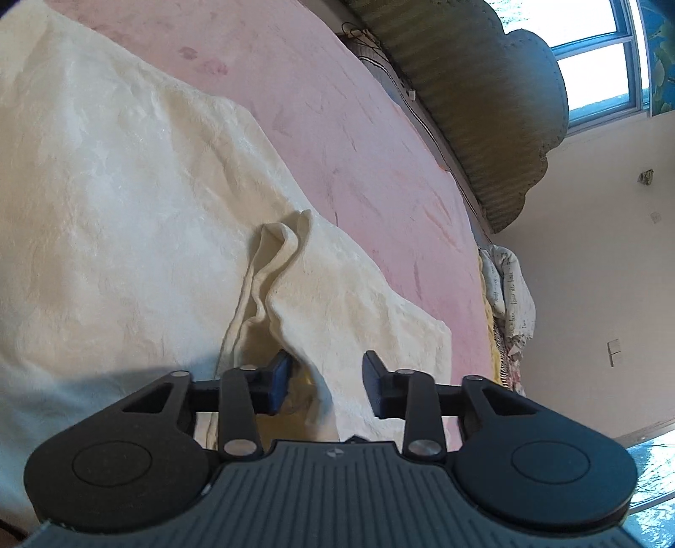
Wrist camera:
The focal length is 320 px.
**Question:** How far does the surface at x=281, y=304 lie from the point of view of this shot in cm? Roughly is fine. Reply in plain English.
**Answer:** The surface at x=281, y=304 has a depth from the camera of 17 cm.

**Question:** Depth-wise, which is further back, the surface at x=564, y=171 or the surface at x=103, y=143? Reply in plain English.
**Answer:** From the camera's viewpoint, the farther of the surface at x=564, y=171 and the surface at x=103, y=143 is the surface at x=564, y=171.

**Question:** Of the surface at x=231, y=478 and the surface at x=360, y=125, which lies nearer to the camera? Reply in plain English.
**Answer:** Of the surface at x=360, y=125 and the surface at x=231, y=478, the one nearer the lens is the surface at x=231, y=478.

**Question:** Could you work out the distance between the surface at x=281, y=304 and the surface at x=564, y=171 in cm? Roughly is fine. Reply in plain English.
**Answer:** A straight line from the surface at x=281, y=304 to the surface at x=564, y=171 would be 243 cm long.

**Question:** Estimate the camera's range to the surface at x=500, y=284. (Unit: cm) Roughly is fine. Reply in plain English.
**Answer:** Seen from the camera, the surface at x=500, y=284 lies at a depth of 111 cm.

